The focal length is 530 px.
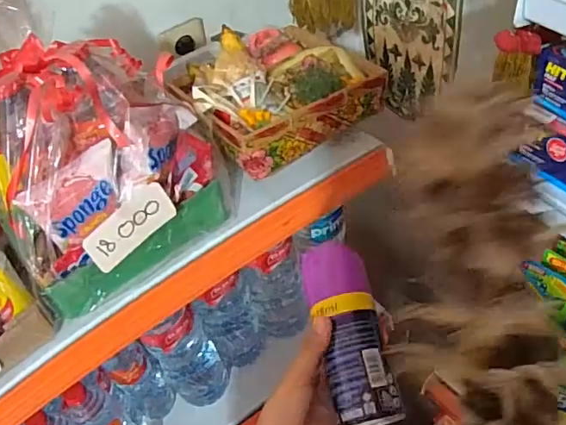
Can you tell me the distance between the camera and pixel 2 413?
47.1cm

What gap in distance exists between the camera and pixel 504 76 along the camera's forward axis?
0.470 meters

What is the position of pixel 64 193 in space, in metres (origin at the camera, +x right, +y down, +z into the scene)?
(-0.198, -0.022, 0.452)

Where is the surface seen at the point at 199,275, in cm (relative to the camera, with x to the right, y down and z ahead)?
(-9.3, 6.7, 57.5)

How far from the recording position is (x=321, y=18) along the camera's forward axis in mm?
727

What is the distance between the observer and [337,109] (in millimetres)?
581

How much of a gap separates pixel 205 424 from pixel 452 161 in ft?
2.127

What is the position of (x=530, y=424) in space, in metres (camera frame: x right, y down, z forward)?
(0.141, 0.120, 0.263)

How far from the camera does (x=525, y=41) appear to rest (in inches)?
17.45

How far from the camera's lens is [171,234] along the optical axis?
0.532 meters

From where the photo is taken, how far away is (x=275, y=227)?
59.9 centimetres

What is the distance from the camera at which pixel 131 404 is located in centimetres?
76.7

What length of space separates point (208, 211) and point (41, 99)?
0.699ft

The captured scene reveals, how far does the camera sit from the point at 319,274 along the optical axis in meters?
0.428
